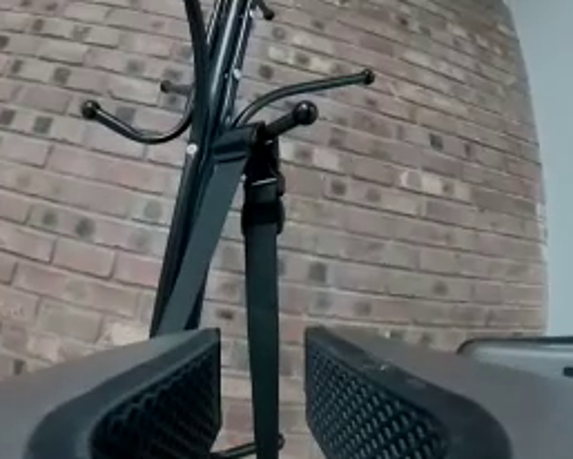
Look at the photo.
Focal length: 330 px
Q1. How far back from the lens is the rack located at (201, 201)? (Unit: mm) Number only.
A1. 302

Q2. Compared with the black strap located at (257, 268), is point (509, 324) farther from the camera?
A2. yep

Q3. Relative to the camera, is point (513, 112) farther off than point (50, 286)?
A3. yep

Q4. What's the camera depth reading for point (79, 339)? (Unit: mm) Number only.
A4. 539

